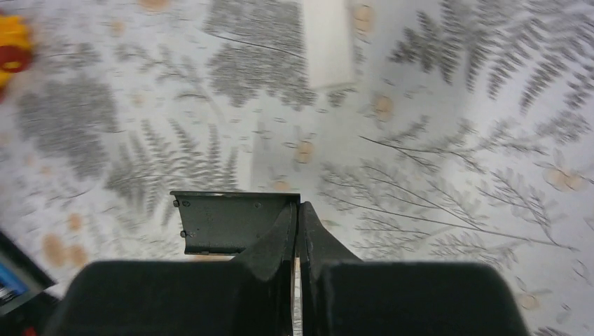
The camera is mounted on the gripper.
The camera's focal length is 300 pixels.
Q1. i need the depth for the black cover at (227, 224)
I need it in meters. No need to be exact.
A1. 0.15 metres.

Q2. i need the depth for the desk at (455, 139)
I need it in meters. No need to be exact.
A2. 0.18 metres.

Q3. i need the depth for pixel (67, 120)
I need it in meters. No need to be exact.
A3. 0.30 metres.

Q4. i need the depth for pixel (370, 134)
I need it in meters. No need to be exact.
A4. 0.20 metres.

Q5. i need the depth for pixel (381, 36)
I need it in meters. No need to be exact.
A5. 0.19 metres.

Q6. i need the depth for pixel (123, 150)
I need it in meters. No need to be exact.
A6. 0.28 metres.

